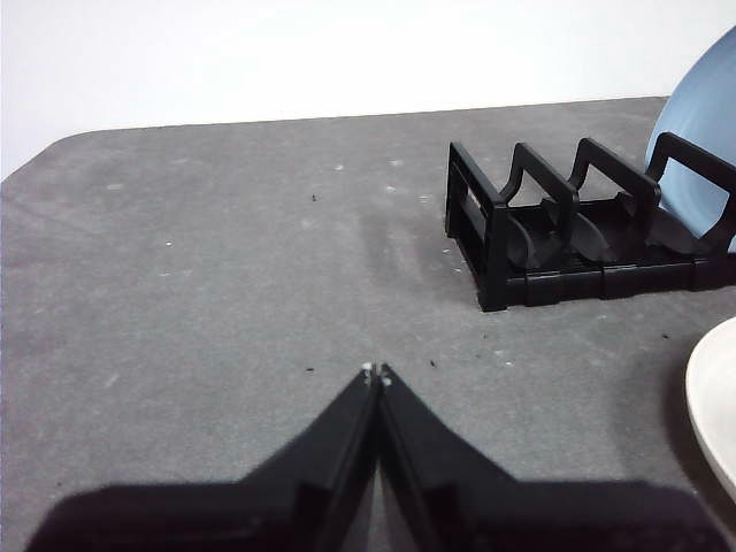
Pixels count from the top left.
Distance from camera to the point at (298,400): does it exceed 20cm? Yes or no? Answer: yes
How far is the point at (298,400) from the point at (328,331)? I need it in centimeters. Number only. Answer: 6.0
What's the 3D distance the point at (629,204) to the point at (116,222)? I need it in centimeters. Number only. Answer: 44.0
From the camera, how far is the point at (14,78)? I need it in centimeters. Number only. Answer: 67.2
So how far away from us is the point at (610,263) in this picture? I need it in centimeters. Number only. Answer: 35.1
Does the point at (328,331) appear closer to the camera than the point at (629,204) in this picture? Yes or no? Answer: yes
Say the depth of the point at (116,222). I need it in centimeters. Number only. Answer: 47.5
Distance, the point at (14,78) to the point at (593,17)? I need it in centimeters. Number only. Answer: 76.7
